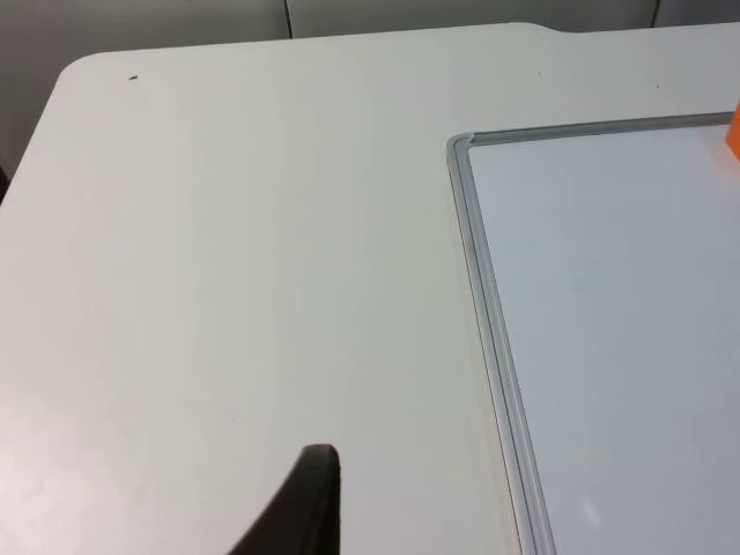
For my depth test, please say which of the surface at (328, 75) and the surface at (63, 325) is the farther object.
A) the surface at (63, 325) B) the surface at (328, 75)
B
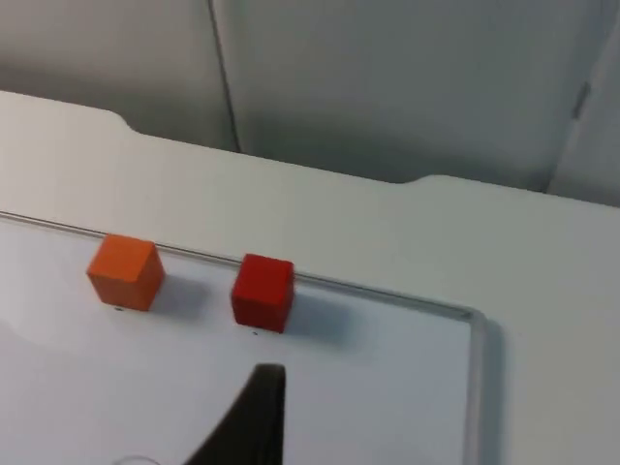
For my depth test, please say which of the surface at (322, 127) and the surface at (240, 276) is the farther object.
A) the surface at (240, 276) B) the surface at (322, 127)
B
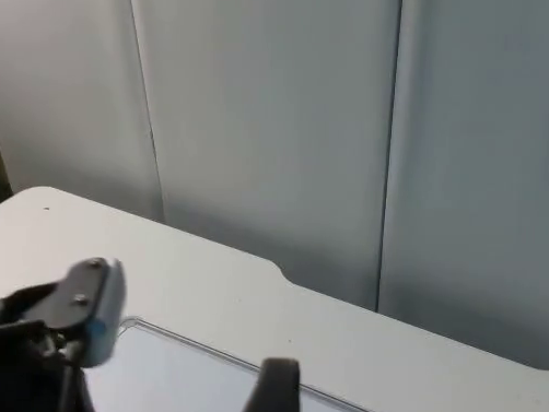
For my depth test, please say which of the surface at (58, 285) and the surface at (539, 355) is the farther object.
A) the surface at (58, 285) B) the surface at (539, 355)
B
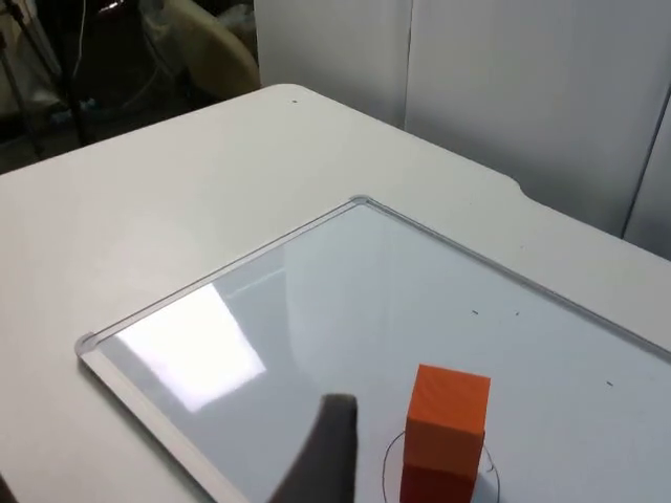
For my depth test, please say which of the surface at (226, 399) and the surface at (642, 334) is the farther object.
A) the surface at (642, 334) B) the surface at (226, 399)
A
